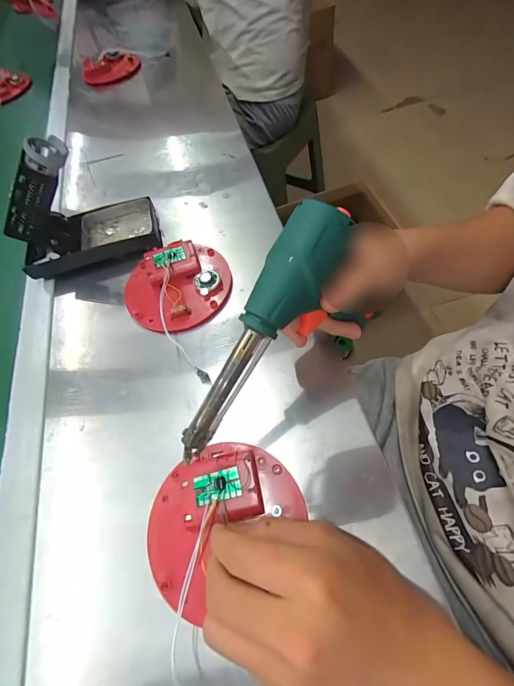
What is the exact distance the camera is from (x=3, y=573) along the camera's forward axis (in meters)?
0.259

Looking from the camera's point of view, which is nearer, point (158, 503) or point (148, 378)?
point (158, 503)

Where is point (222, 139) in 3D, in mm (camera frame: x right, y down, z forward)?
(-105, -615, 974)

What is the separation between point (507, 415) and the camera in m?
0.284

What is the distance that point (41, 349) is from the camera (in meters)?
0.368

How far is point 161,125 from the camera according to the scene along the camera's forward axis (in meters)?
0.885

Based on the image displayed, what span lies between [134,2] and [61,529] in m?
1.495

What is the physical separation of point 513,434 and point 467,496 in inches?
3.01

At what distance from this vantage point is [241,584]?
0.178 meters

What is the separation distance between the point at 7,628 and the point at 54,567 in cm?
4.5

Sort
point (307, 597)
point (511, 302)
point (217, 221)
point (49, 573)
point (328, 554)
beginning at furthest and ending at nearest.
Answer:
1. point (217, 221)
2. point (511, 302)
3. point (49, 573)
4. point (328, 554)
5. point (307, 597)

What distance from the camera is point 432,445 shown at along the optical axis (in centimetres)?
33.0

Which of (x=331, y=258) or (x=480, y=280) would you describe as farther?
(x=480, y=280)

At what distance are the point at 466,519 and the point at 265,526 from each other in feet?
0.696

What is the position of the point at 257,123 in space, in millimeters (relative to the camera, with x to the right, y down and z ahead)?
(2, -628, 923)

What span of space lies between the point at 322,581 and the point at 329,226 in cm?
18.9

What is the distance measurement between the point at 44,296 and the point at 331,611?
0.444 metres

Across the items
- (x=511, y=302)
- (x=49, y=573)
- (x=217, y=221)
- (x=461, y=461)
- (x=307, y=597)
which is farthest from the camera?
(x=217, y=221)

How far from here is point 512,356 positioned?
343 mm

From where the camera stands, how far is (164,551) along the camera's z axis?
24.6 cm

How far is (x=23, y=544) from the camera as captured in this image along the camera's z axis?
26.9 centimetres

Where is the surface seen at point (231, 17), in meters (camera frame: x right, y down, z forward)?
(-0.064, -0.820, 0.812)

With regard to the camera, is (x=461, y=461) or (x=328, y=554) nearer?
(x=328, y=554)
